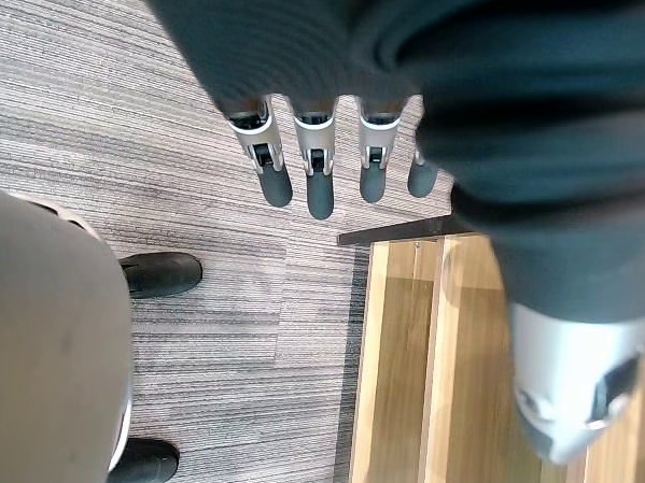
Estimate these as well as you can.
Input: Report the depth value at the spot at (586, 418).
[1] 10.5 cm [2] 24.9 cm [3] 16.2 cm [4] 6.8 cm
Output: [4] 6.8 cm
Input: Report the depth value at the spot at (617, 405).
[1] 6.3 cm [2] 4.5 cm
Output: [1] 6.3 cm
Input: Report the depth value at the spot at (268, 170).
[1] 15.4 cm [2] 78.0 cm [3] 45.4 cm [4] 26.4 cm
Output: [1] 15.4 cm
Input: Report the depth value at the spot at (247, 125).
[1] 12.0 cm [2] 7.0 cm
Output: [1] 12.0 cm
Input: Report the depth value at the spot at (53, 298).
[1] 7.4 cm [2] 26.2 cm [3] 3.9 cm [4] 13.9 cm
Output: [4] 13.9 cm
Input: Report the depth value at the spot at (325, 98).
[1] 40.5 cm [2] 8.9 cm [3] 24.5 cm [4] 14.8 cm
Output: [2] 8.9 cm
